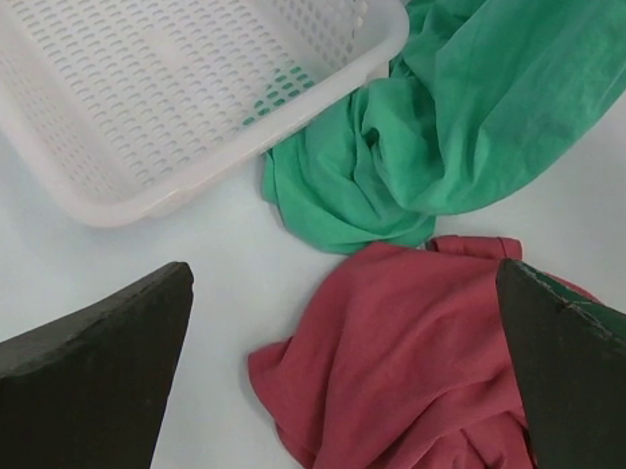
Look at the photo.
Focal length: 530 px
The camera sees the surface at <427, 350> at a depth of 0.34 m.
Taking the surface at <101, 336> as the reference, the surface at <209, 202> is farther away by 0.32 m.
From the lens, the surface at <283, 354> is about 0.37 m away.
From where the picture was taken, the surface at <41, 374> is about 0.08 m away.
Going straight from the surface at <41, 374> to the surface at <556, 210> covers 0.44 m.
